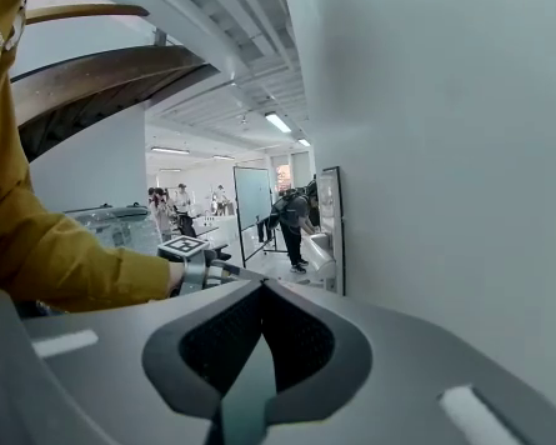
1. closer to camera: point (103, 125) or point (133, 89)?
point (133, 89)
2. Please tell me the depth of point (106, 144) as seen from the camera. (Unit: cm) Digits only.
152.5
3. Estimate how far from the lens point (350, 138) is. (Unit: cm) Digits only.
22.4
4. Please report the distance between the lens and point (121, 164). (Unit: cm) Digits only.
175.9
5. I'd like the distance from the camera to point (334, 71). (Unit: cm) Digits only.
21.5
6. please estimate depth for point (374, 230)
(Unit: cm) Digits only.
20.6
